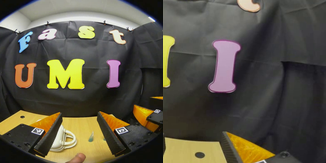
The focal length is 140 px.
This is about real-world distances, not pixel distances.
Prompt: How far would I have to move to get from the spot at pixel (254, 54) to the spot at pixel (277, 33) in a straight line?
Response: ~0.273 m

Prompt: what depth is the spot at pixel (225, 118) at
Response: ~0.781 m

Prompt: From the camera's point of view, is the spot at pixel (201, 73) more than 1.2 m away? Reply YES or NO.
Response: NO

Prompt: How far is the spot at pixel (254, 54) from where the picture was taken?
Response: ~0.812 m

